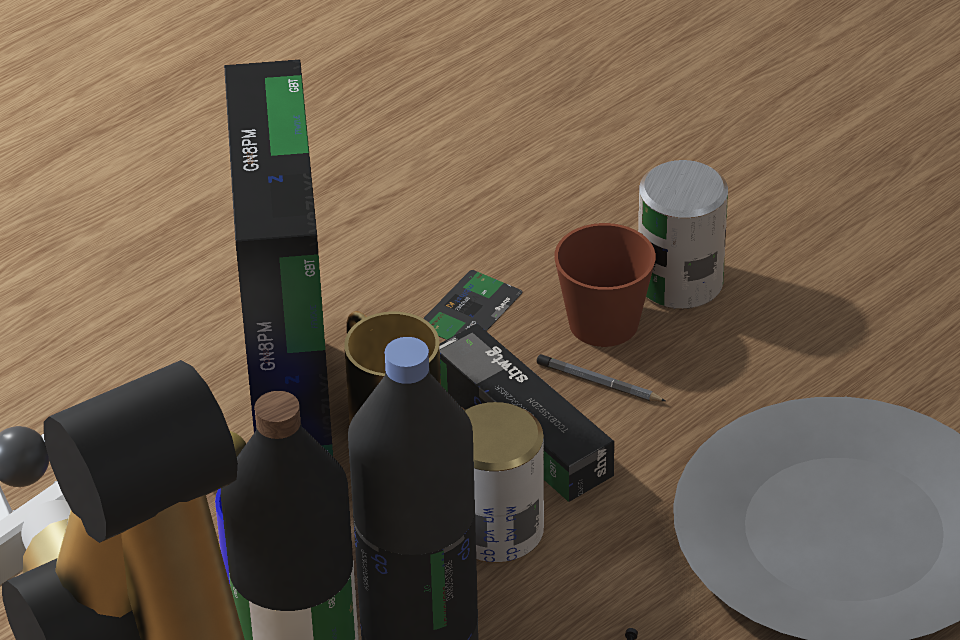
(1) Which of these two is further from the camera: the plate at (828, 519), the bottle at (289, 532)? Return JSON.
Solution: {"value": "plate"}
(2) Estimate the camera's range to the can at (507, 481). Give it in meters. Return JSON.
Solution: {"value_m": 2.22}
(3) depth from camera for the ball at (22, 456)
Give it in meters. Return JSON.
Solution: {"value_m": 2.03}
